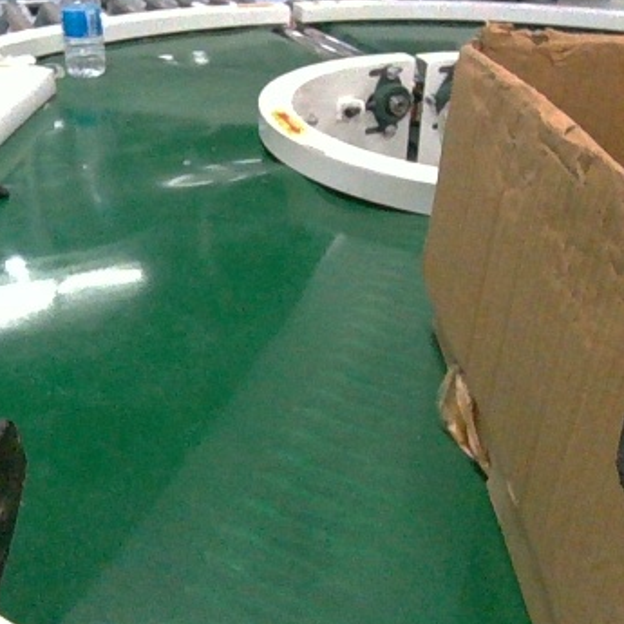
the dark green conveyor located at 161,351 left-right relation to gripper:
Left.
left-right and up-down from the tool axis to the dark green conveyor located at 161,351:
Left: 8 cm, down: 23 cm.
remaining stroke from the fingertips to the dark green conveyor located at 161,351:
33 cm.
